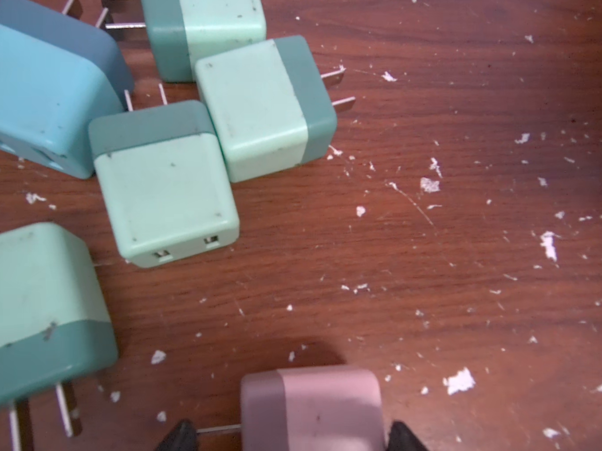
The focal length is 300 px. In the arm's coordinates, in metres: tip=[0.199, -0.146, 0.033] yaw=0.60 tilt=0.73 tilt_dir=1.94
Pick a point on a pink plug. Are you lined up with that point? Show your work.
Pink plug: at (316, 419)
Where the gripper would land if lowered vertically: (288, 427)
Error right in the image ≈ 0.006 m
Error up in the image ≈ 0.005 m
Image right, in the arm's axes = (cos(yaw), sin(yaw)) = (cos(0.60), sin(0.60)) = (0.825, 0.565)
Image up, in the arm's axes = (-sin(yaw), cos(yaw)) = (-0.565, 0.825)
Move = error right × image right + error up × image up = 0.006 × (0.825, 0.565) + 0.005 × (-0.565, 0.825) = (0.002, 0.008) m
Goal = tip + move = (0.199, -0.146) + (0.002, 0.008) = (0.201, -0.138) m
Length of the move = √(0.002² + 0.008²) = 0.008 m
Lined up (within 0.02 m)? 0.008 < 0.02, so yes
